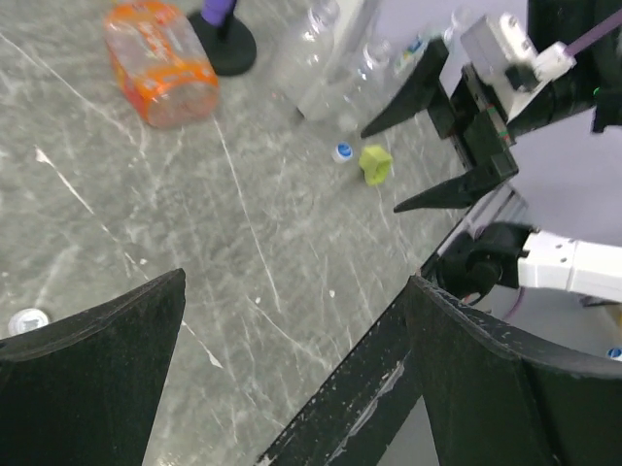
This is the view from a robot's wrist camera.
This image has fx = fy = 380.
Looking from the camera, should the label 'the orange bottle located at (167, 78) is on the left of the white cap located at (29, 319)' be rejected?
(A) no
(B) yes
B
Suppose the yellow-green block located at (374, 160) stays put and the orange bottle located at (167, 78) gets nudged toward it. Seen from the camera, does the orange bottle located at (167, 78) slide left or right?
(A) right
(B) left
A
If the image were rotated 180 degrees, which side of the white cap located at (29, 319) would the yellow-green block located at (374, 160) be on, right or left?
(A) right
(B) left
B
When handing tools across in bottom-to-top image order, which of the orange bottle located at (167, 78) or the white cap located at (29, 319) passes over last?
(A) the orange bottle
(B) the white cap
A
